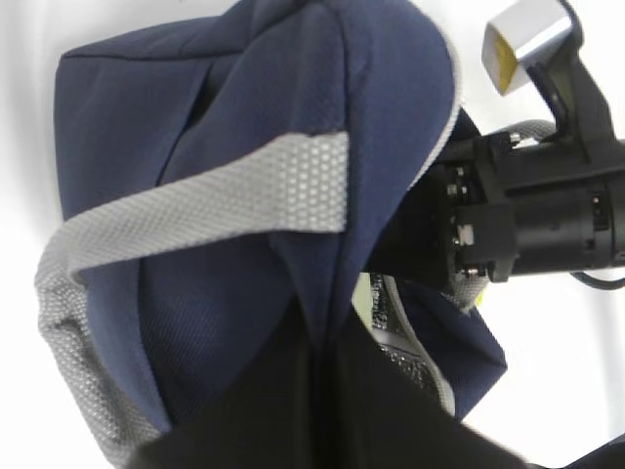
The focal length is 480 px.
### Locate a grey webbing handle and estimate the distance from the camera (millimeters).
210,200, 107 millimeters

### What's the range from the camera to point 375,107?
104 millimeters

